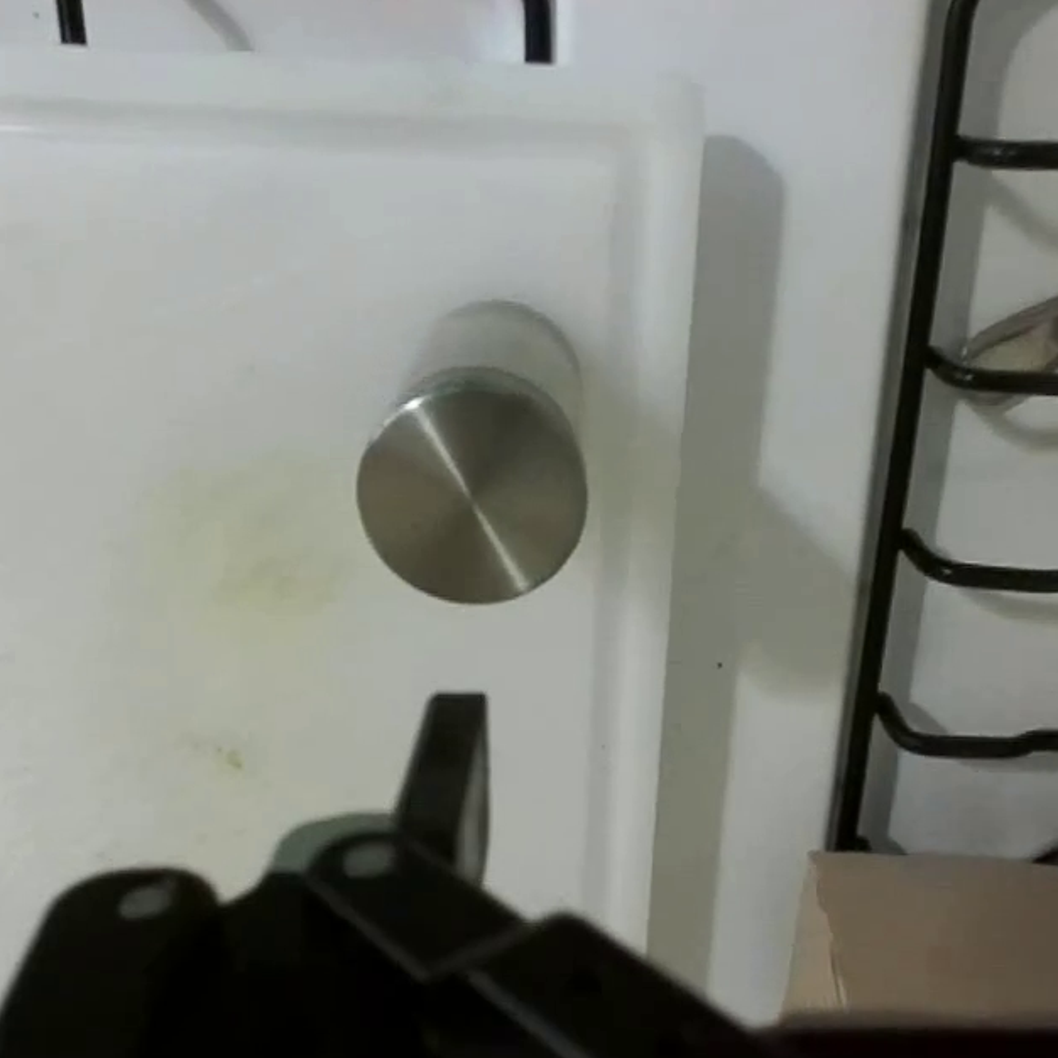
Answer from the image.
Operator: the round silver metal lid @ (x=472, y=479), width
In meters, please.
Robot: 0.045 meters
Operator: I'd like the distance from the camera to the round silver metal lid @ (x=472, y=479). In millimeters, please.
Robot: 235 millimeters
